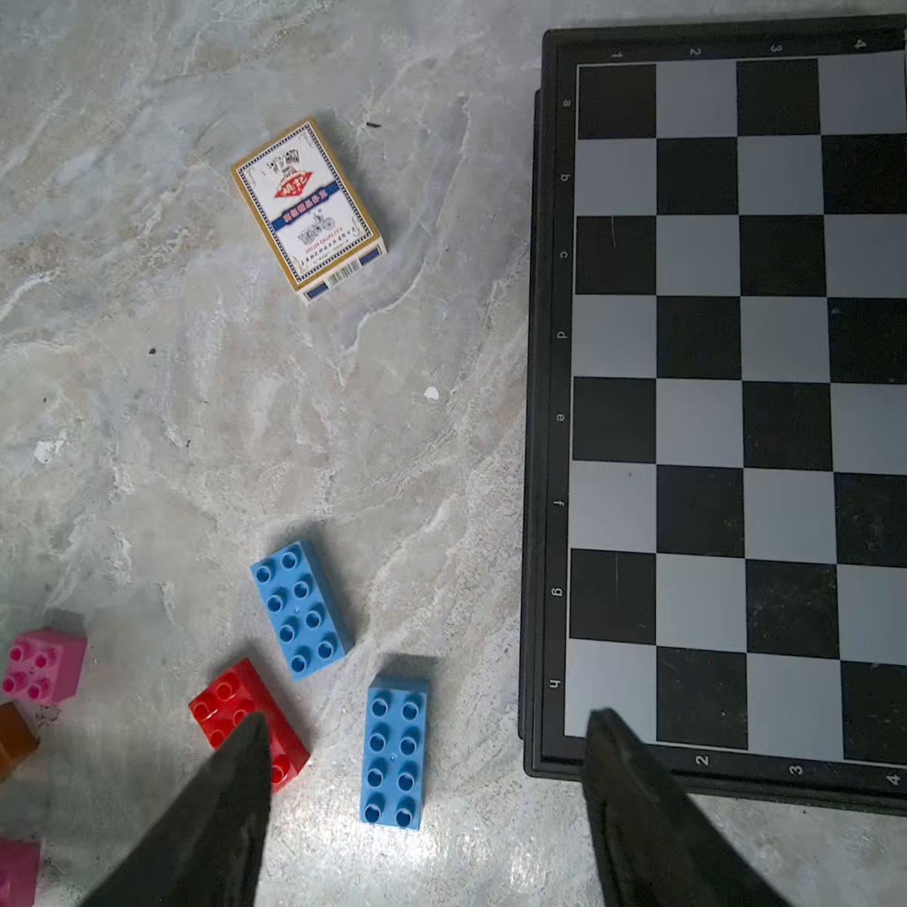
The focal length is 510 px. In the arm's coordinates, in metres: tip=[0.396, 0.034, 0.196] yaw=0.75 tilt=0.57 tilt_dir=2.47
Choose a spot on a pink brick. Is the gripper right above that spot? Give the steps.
Pink brick: at (45, 656)
Where the gripper would land: (453, 582)
Gap right in the image: about -0.228 m
Gap up in the image: about -0.041 m
Image right, in the arm's axes = (cos(yaw), sin(yaw)) = (cos(0.75), sin(0.75)) = (0.732, 0.682)
Image up, in the arm's axes = (-sin(yaw), cos(yaw)) = (-0.682, 0.732)
Move = gap right * image right + gap up * image up = -0.228 * (0.732, 0.682) + (-0.041) * (-0.682, 0.732) = (-0.139, -0.186) m
New position = tip + move = (0.396, 0.034) + (-0.139, -0.186) = (0.257, -0.152) m
Distance to move = sqrt((-0.139)^2 + (-0.186)^2) = 0.232 m
Lined up (within 0.02 m)? 0.232 >= 0.02, so no
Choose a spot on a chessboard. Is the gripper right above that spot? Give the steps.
Chessboard: at (731, 561)
Where the gripper would land: (453, 582)
Gap right in the image: about 0.129 m
Gap up in the image: about 0.018 m
Image right, in the arm's axes = (cos(yaw), sin(yaw)) = (cos(0.75), sin(0.75)) = (0.732, 0.682)
Image up, in the arm's axes = (-sin(yaw), cos(yaw)) = (-0.682, 0.732)
Move = gap right * image right + gap up * image up = 0.129 * (0.732, 0.682) + 0.018 * (-0.682, 0.732) = (0.082, 0.101) m
New position = tip + move = (0.396, 0.034) + (0.082, 0.101) = (0.478, 0.135) m
Distance to move = sqrt(0.082^2 + 0.101^2) = 0.130 m
Lined up (within 0.02 m)? 0.130 >= 0.02, so no
